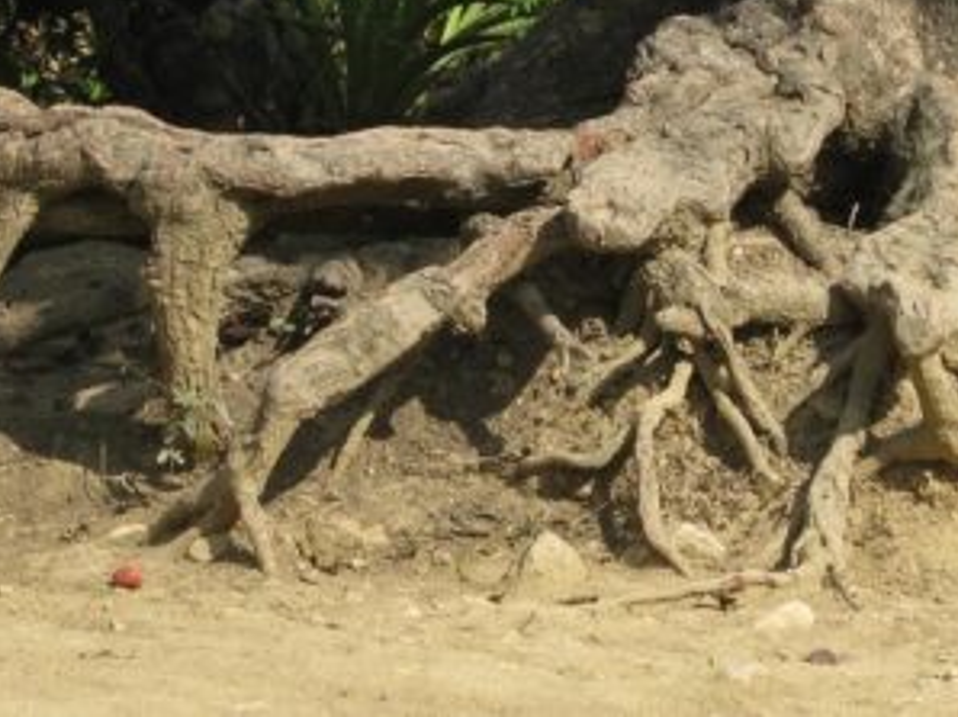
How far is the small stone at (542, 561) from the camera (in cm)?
493.4
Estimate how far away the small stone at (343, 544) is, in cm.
508.2
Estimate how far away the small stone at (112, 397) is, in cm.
590.2
